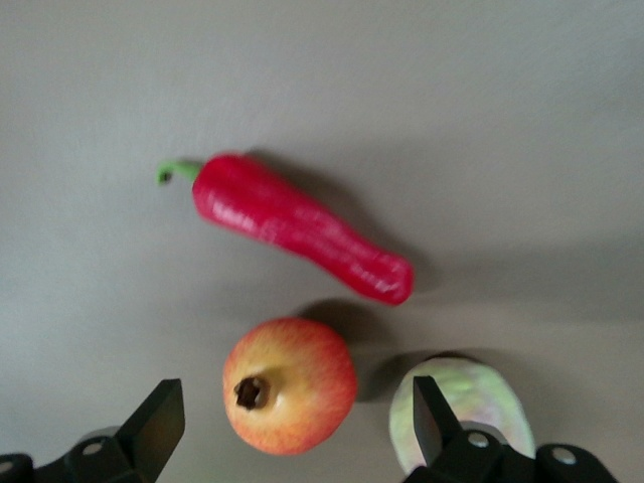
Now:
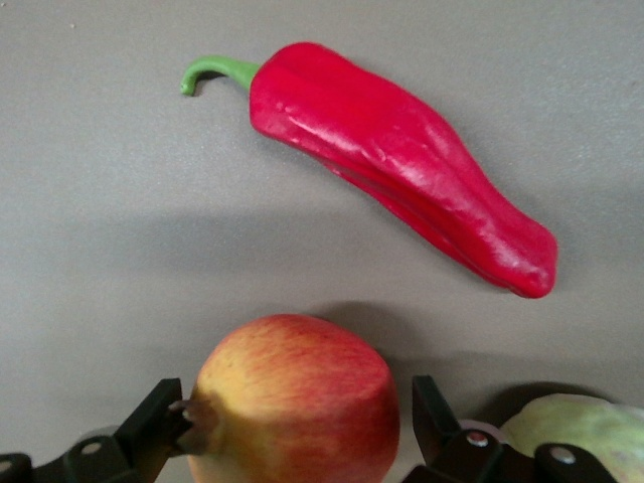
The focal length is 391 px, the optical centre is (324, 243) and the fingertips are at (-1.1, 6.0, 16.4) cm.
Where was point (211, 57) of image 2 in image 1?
[170, 162]
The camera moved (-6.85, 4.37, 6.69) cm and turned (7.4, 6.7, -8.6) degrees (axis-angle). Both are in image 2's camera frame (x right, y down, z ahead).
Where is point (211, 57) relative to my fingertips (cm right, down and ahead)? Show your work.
In image 1: (170, 162)
Lens distortion: small
Without the rotation = (170, 162) rotated by (-7.4, -6.7, 8.6) degrees = (130, 184)
Shift in y = 184 − 57 = 127 px
Pixels from centre = 184 − 243 = -59 px
Depth = (focal length × move down − pixels from centre × move ahead) / shift = (391 × 4.37 − (-59) × 6.69) / 127 = (1708.67 − (-394.71)) / 127 = 2103.38 / 127 = 16.6 cm
Right of the camera = (x − centre x) × depth / focal length = (211 − 324) × 16.6 / 391 = -4.8 cm
Down from the camera = (y − centre y) × depth / focal length = (57 − 243) × 16.6 / 391 = -7.9 cm
Offset = (right, down, depth) − fingertips = (-4.8, -7.9, 16.6) − (-1.1, 6.0, 16.4) = (-3.7, -13.9, 0.2) cm
Between the fingers? no
